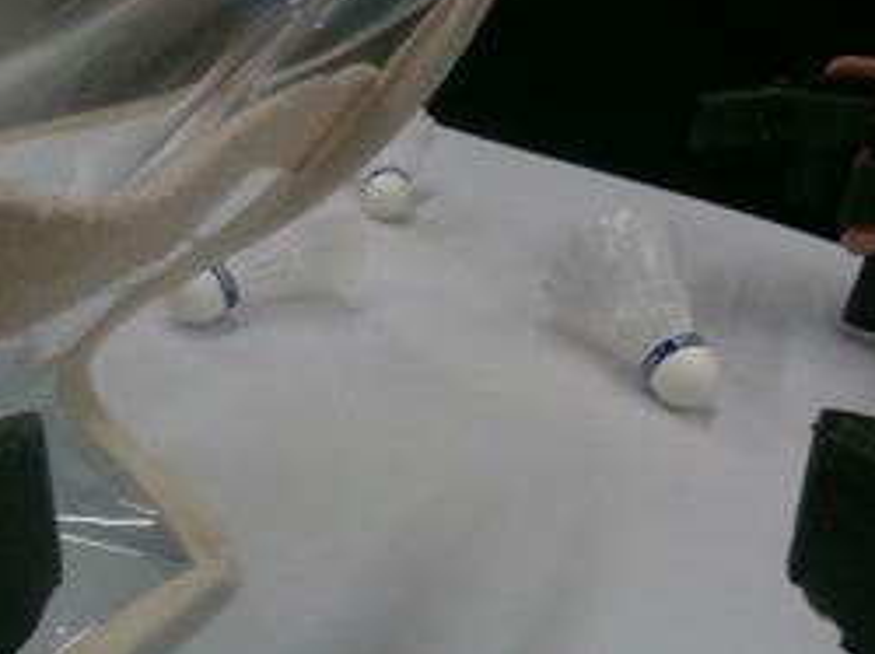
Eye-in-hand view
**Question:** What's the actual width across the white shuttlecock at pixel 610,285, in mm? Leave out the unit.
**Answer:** 48

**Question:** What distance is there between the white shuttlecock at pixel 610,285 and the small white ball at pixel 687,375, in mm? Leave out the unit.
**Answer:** 48

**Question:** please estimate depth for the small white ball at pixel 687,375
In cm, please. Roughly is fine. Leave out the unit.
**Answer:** 29

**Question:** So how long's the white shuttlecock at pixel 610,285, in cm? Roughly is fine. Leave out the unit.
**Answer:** 7

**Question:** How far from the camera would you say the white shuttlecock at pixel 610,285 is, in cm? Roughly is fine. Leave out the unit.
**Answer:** 31

